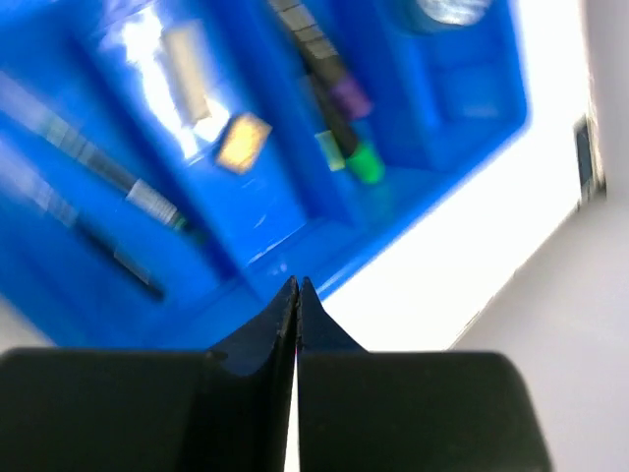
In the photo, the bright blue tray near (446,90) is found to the right of the gripper.
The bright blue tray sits 354 mm from the camera.
